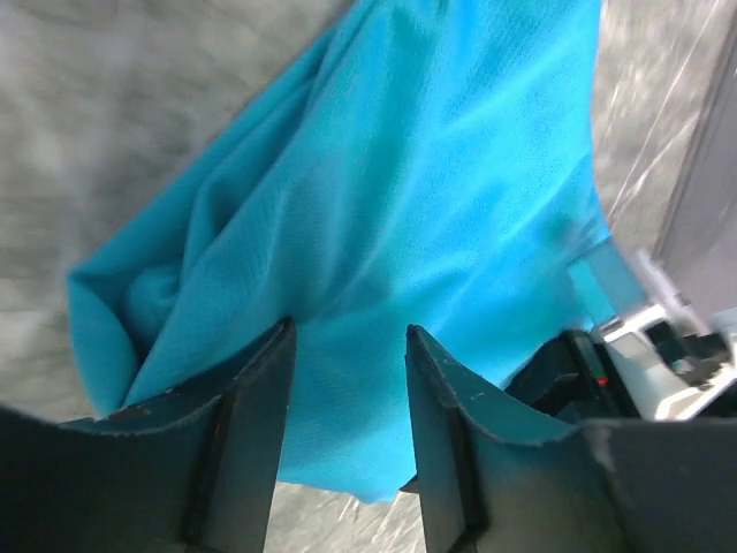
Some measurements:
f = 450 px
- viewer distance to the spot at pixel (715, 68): 0.314 meters.
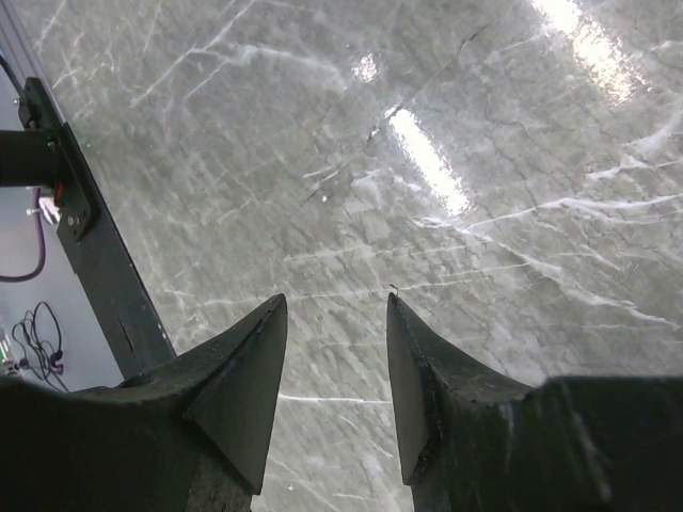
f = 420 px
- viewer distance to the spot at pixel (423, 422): 0.074 meters.
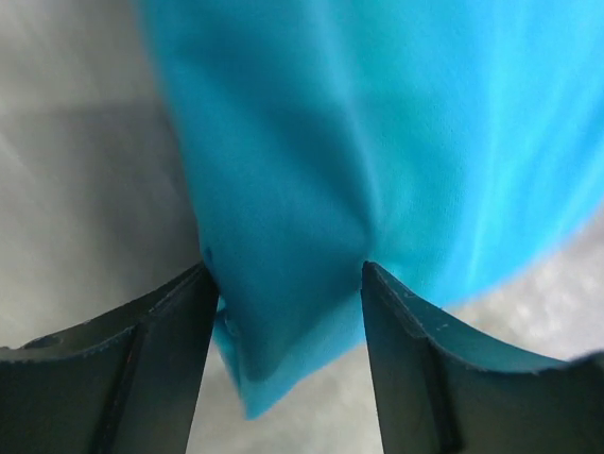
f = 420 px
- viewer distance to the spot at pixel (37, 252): 0.120 meters.
